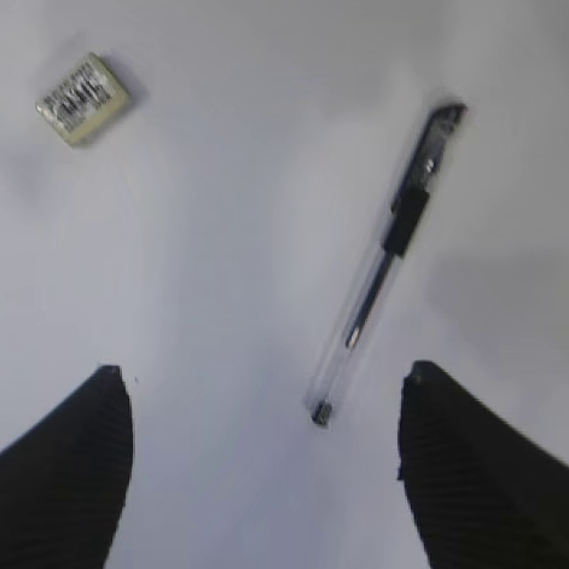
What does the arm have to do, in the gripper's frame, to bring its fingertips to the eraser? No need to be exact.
3 inches to the left, 1 inch up and 6 inches forward.
